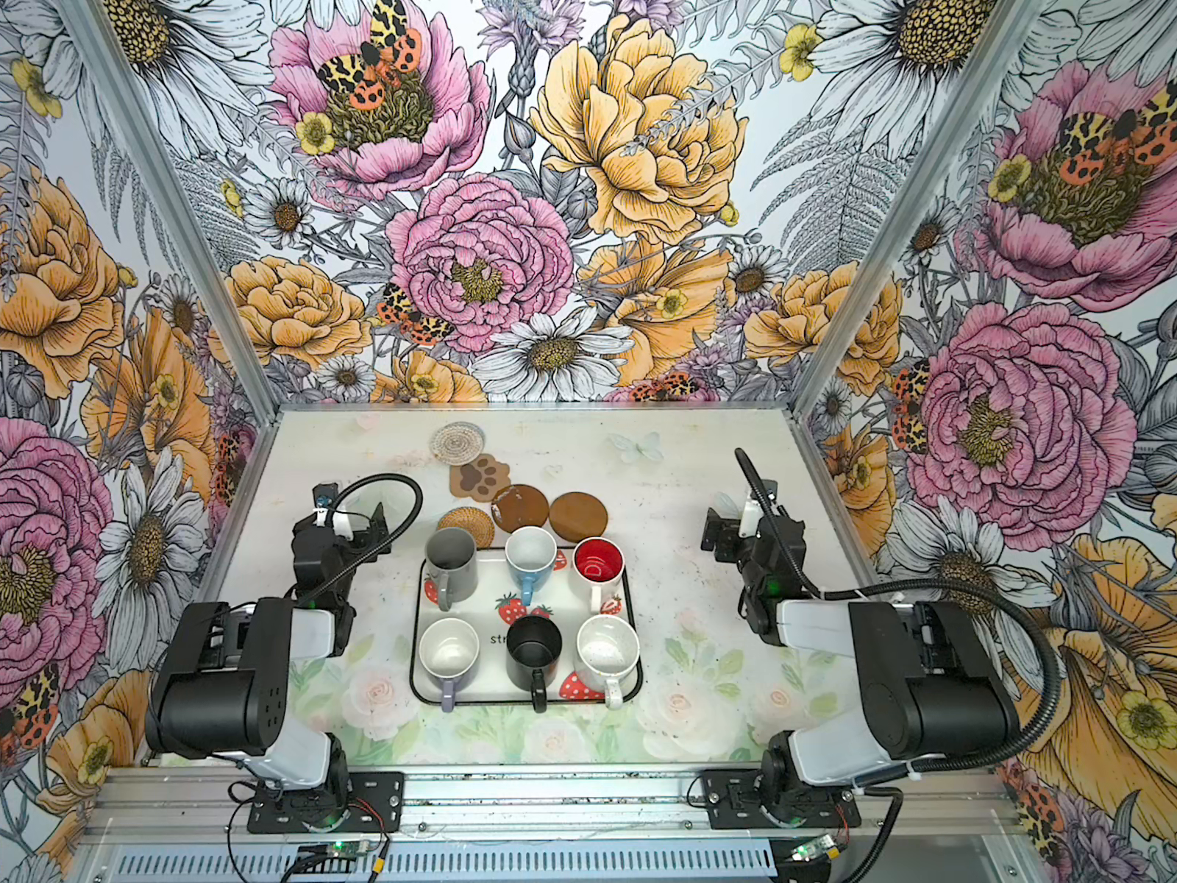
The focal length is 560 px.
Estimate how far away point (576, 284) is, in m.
1.058
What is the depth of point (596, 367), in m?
1.220
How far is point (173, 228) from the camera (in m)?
0.929
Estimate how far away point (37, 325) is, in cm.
66.8
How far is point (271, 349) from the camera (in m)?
1.174
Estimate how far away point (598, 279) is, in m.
1.055
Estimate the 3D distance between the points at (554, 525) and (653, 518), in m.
0.191
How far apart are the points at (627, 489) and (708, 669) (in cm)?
36.2
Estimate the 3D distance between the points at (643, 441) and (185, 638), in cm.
91.6
